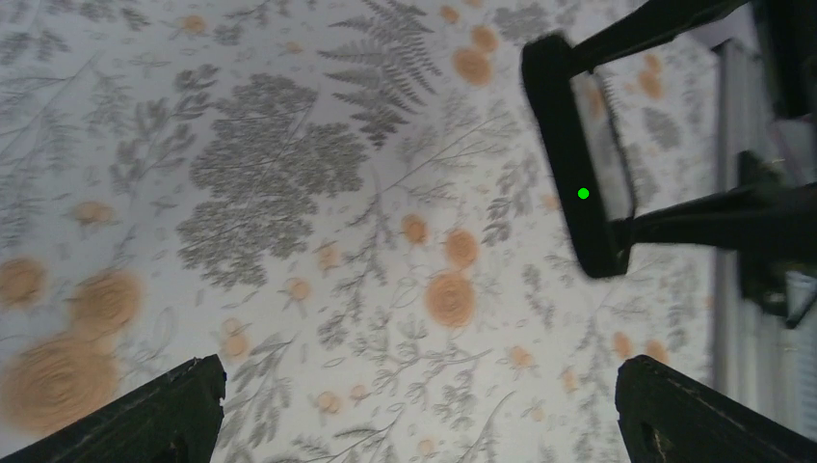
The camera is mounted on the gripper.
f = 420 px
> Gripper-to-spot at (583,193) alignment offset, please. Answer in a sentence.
To face the spot at (583,193) head-on, the hand should translate 4.6 centimetres to the right and 3.1 centimetres up.
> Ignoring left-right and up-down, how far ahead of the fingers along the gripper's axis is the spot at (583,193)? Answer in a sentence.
The approach depth from the fingertips to the spot at (583,193) is about 3.9 centimetres.
